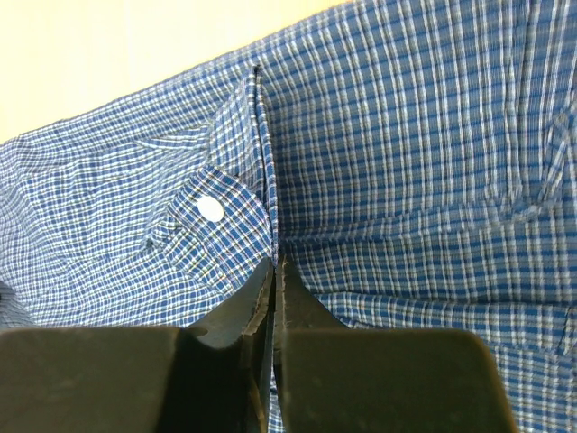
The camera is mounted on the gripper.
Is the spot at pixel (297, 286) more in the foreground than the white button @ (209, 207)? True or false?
True.

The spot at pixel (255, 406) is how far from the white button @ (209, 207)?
The spot at pixel (255, 406) lies at a distance from the white button @ (209, 207) of about 13.9 cm.

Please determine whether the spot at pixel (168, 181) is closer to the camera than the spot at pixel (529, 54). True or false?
False.

